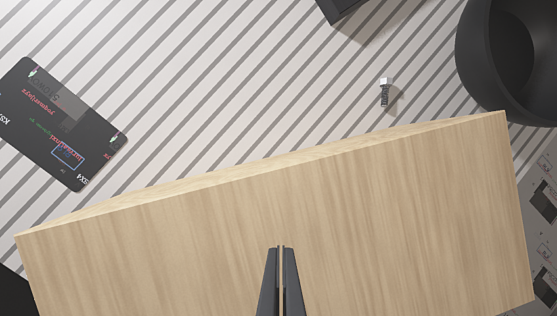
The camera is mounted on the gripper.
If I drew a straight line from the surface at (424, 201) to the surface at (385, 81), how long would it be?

Roughly 11.7 cm.

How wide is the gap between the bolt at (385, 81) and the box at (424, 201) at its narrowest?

Roughly 1.8 cm.

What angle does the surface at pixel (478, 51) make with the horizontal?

Roughly 88 deg.

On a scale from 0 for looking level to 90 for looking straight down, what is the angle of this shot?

Roughly 81 deg.

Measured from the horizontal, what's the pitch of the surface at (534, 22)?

Roughly 38 deg.

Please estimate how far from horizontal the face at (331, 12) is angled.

Roughly 90 deg.

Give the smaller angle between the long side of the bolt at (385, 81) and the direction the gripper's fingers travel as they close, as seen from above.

Roughly 86 deg.

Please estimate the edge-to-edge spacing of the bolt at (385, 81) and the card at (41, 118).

Roughly 20.4 cm.

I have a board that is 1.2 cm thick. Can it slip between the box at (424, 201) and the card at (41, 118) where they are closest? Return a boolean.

True

